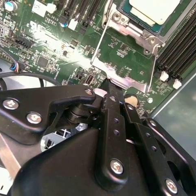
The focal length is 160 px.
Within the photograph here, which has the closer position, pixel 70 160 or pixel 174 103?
pixel 70 160

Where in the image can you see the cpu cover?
(106, 69)

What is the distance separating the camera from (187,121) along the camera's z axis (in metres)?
0.23

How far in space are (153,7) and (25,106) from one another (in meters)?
0.15

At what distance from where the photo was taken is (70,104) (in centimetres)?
10.2

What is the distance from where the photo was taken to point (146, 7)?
154 mm

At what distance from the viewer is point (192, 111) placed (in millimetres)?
213

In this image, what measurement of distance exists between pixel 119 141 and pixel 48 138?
0.10 meters

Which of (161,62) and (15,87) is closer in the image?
(161,62)

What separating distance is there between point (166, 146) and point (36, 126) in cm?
8.0

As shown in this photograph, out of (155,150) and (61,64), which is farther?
(61,64)

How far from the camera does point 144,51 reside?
7.25 inches

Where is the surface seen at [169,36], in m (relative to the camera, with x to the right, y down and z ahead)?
(0.078, -0.067, 0.174)

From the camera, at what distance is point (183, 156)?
0.312ft

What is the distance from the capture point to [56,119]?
98 mm

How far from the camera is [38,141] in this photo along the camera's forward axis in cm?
7.0

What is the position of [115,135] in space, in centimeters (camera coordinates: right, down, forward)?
(0.9, 1.8, 8.0)

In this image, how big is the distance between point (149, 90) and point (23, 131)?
0.18 metres
